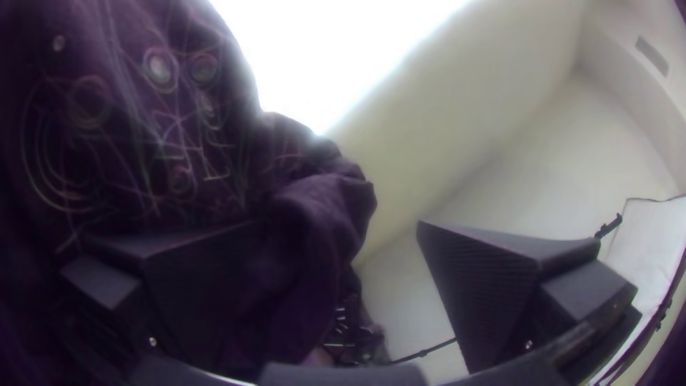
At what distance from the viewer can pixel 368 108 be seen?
0.57m

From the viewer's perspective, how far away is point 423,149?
78.7 centimetres

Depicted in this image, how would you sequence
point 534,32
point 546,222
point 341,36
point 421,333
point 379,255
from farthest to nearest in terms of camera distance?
point 379,255 > point 421,333 > point 546,222 > point 534,32 > point 341,36

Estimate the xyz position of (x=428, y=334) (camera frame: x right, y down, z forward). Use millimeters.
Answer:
(455, 920, 1029)

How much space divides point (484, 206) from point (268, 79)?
3.694 ft

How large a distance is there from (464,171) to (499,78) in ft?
1.71

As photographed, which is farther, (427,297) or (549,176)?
(427,297)

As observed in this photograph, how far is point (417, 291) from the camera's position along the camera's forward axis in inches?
45.78

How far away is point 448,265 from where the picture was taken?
78 mm

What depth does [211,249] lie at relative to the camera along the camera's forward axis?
0.07 meters

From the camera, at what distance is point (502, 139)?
3.282 feet

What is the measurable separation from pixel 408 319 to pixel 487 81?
48.36 inches

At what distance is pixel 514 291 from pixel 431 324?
1.36 m

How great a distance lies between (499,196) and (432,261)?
1.20 meters

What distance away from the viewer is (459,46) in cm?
51.5

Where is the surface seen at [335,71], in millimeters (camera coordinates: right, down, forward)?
(-16, -181, 456)

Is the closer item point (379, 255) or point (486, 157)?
point (486, 157)

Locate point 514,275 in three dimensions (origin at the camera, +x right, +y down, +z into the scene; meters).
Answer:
(0.042, 0.028, 0.045)

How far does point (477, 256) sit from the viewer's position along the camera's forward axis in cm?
6.1

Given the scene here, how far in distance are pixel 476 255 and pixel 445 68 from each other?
60.6 cm

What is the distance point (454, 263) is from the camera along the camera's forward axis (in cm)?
7.4

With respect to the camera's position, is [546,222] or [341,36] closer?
[341,36]

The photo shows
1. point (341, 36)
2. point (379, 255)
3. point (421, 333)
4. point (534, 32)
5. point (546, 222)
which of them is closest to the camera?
point (341, 36)
